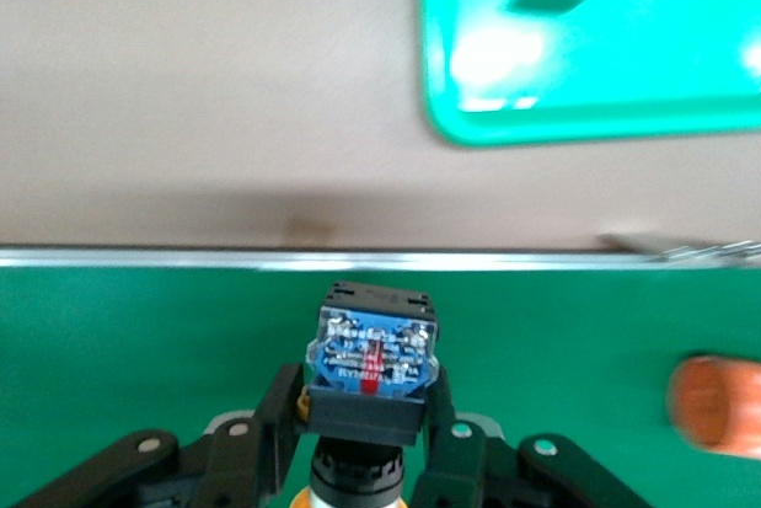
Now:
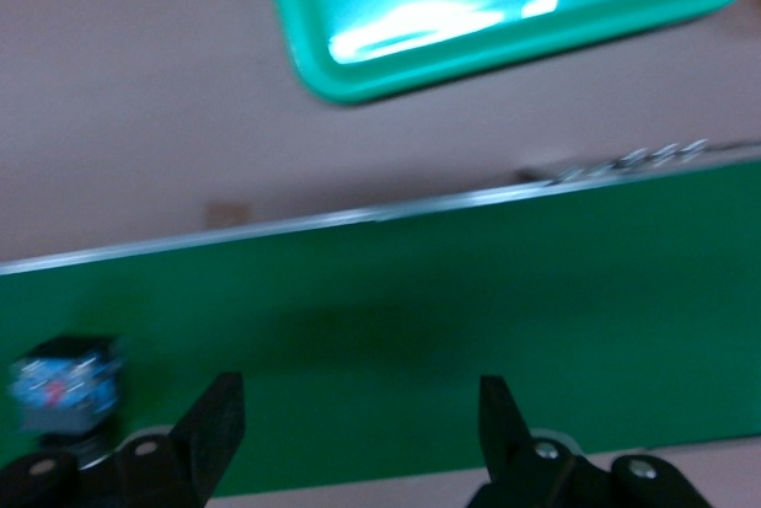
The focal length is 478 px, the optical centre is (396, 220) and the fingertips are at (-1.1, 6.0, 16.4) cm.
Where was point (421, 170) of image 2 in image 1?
[512, 220]
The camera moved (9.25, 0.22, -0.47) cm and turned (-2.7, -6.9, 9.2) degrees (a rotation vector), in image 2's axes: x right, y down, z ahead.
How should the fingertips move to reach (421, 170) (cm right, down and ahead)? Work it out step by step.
Match in image 1: (512, 220)
Lens distortion: small
Without the rotation = (512, 220) rotated by (2.7, 6.9, -9.2) degrees = (572, 173)
Shift in x = 572 − 421 = 151 px
Pixels from centre = 572 − 396 = 176 px
Depth = (focal length × move right − pixels from centre × move ahead) ÷ shift = (478 × 9.25 − 176 × (-0.47)) ÷ 151 = (4421.5 − (-82.72)) ÷ 151 = 4504.22 ÷ 151 = 29.8 cm
Right of the camera = (x − centre x) × depth ÷ focal length = (421 − 396) × 29.8 ÷ 478 = 1.6 cm
Down from the camera = (y − centre y) × depth ÷ focal length = (170 − 220) × 29.8 ÷ 478 = -3.1 cm
Offset = (right, down, depth) − fingertips = (1.6, -3.1, 29.8) − (-1.1, 6.0, 16.4) = (2.7, -9.1, 13.4) cm
Would the fingertips close on that exact spot? no
